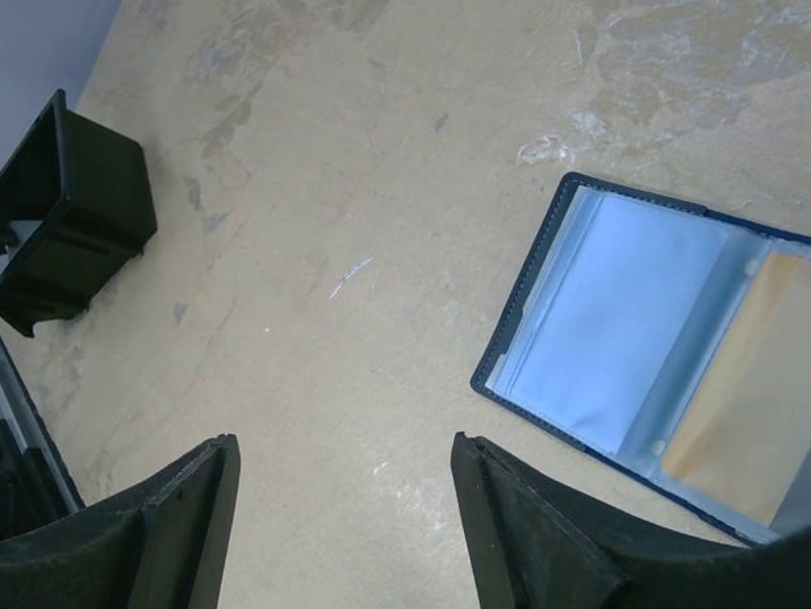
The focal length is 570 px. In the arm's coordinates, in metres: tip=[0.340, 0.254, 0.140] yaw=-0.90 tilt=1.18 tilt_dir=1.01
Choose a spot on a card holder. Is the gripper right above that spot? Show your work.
Card holder: pixel (694, 349)
Going straight down, the gripper lands at: (532, 436)
Gap right in the picture: about 0.066 m
Gap up in the picture: about 0.030 m
Picture right, in the arm's axes = (cos(yaw), sin(yaw)) = (cos(-0.90), sin(-0.90)) = (0.622, -0.783)
Picture up, in the arm's axes = (-sin(yaw), cos(yaw)) = (0.783, 0.622)
Move = gap right * picture right + gap up * picture up = 0.066 * (0.622, -0.783) + 0.030 * (0.783, 0.622) = (0.065, -0.033) m
New position = tip + move = (0.340, 0.254) + (0.065, -0.033) = (0.405, 0.221) m
Length of the move = sqrt(0.065^2 + (-0.033)^2) = 0.073 m
Lined up (within 0.02 m)? 0.073 >= 0.02, so no
